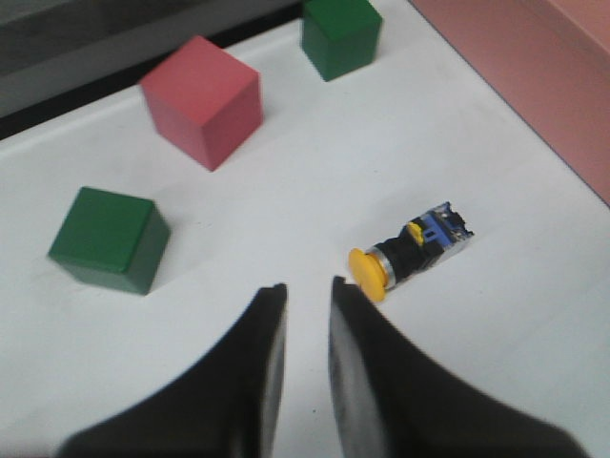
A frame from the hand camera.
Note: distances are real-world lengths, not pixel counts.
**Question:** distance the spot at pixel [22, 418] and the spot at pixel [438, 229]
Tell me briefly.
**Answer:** Looks like 28.1cm.

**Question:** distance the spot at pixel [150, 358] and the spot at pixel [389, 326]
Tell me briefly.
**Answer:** Looks like 24.6cm.

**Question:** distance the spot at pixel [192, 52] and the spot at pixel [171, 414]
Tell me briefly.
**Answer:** Looks like 31.3cm.

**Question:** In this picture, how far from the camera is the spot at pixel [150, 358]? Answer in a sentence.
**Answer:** The camera is 29.9cm from the spot at pixel [150, 358].

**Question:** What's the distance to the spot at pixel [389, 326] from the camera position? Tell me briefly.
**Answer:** 9.4cm from the camera.

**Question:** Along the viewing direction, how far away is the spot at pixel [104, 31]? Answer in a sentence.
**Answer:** It's about 34.2cm away.

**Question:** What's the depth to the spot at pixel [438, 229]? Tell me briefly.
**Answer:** 30.4cm or so.

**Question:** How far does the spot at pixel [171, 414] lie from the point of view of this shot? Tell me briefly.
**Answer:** Roughly 6.4cm.

